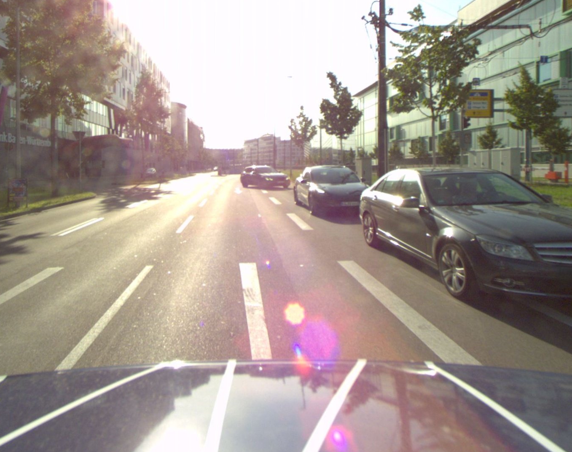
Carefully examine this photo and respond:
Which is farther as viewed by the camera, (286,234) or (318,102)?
(318,102)

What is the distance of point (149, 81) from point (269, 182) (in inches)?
829

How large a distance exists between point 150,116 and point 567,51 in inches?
1859

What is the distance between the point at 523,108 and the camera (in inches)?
880

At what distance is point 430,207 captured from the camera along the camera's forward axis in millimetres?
6129

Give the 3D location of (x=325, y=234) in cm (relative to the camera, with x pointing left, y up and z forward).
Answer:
(-85, -16, 917)

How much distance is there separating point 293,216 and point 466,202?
6540 mm

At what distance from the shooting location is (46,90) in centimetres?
1752

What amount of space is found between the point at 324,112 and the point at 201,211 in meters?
11.3

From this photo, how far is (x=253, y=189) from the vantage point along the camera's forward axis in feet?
79.7

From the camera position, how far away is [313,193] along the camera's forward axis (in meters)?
11.2

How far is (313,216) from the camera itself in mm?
11290

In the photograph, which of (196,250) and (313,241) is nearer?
(196,250)

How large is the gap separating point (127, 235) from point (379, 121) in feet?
37.9

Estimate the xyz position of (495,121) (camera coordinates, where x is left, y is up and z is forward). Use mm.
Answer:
(-26214, 13499, 51503)

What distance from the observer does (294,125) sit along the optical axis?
32945mm

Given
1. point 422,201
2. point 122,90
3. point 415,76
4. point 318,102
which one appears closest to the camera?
point 422,201

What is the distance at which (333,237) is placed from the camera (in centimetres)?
888

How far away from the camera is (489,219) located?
5.05 metres

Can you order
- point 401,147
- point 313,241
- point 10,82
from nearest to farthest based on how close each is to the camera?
point 313,241 → point 10,82 → point 401,147

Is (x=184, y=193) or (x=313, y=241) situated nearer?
(x=313, y=241)

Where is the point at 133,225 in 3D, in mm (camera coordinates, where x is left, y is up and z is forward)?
(4447, 9, 10753)

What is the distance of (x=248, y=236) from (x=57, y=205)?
11071mm
